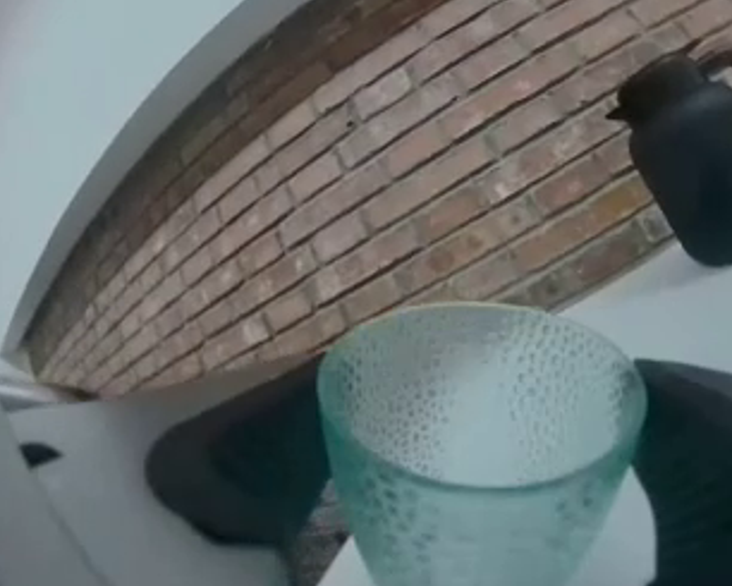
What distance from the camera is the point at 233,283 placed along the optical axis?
30.61 inches

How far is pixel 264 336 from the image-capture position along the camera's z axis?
761mm

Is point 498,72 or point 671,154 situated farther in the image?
point 498,72

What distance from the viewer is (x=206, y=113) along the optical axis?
750 millimetres

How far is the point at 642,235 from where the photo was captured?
40.4 cm

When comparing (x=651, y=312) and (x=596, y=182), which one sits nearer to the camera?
(x=651, y=312)

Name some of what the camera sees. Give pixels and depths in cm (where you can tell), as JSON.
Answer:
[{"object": "dark jug", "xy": [709, 163], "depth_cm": 20.3}, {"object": "clear dimpled cup", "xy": [479, 479]}]

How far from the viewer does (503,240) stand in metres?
0.504

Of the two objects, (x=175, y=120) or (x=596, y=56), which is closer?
(x=596, y=56)

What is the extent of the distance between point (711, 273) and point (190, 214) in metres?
0.931

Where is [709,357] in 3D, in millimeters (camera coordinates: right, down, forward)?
(219, 61, 176)

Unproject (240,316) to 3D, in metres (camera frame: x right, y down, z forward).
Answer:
(-0.255, 0.053, 0.784)

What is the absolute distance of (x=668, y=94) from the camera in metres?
0.213

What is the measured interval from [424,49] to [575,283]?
45.1cm

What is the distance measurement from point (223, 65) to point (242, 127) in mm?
129

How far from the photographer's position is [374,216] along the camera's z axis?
1.956 feet

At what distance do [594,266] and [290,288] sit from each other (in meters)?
0.526

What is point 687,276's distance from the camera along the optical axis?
28.5 cm
